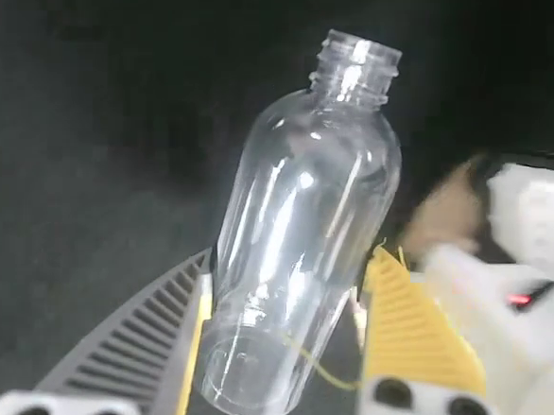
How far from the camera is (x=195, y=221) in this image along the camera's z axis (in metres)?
0.154

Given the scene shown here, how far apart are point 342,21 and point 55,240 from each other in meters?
0.121

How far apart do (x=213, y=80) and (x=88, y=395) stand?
0.093 m

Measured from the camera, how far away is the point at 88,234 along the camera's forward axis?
15.1 cm

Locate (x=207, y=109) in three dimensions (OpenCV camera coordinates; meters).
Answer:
(-0.022, -0.032, 0.137)

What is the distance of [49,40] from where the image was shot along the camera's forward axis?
122 millimetres

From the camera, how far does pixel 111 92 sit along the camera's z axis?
0.131m

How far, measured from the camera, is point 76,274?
0.158m

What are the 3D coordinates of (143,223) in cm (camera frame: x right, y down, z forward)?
(-4.8, 0.6, 15.2)

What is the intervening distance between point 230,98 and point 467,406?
0.103m

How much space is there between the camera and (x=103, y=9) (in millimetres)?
120

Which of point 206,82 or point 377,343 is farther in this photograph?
point 206,82

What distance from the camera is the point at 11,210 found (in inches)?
5.65

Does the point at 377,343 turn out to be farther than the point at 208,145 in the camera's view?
No

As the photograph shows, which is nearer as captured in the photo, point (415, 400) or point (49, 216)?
point (415, 400)

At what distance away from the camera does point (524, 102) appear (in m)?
0.152
